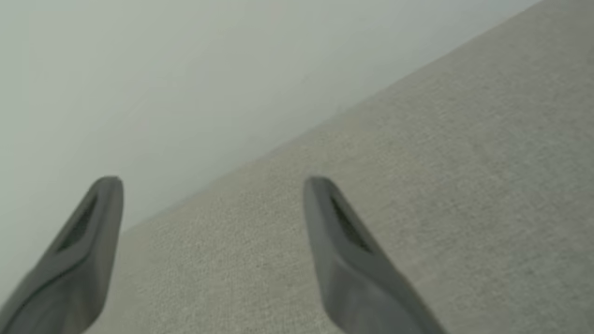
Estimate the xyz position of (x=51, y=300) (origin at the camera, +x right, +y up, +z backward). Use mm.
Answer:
(-42, -23, -72)

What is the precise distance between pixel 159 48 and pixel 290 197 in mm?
337

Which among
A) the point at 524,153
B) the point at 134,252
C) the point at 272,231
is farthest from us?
the point at 134,252

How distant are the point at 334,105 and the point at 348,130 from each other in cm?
24.8

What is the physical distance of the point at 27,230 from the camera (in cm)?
72.1

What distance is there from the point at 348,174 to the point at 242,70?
0.315m

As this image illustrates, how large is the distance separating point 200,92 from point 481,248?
0.464 meters

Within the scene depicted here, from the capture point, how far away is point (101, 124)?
2.105 feet

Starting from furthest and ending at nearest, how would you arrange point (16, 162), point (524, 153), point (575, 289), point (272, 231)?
point (16, 162) > point (272, 231) > point (524, 153) > point (575, 289)

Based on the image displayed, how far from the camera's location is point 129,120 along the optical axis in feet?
2.112

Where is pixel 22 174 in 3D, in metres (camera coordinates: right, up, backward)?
(-0.436, -0.011, -0.666)

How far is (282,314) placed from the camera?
284 mm

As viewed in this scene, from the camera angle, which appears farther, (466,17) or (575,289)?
(466,17)

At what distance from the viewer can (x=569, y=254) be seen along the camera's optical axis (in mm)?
238

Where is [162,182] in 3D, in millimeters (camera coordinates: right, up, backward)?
(-211, -24, -700)

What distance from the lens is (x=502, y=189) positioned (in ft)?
0.938

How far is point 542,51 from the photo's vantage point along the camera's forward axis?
379 millimetres

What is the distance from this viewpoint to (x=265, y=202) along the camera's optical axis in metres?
0.394

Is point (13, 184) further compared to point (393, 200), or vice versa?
point (13, 184)

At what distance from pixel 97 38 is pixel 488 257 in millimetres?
536

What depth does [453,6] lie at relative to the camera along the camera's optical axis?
61.9cm

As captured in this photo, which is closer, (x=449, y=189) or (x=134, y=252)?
(x=449, y=189)

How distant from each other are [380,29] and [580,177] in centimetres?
40.2
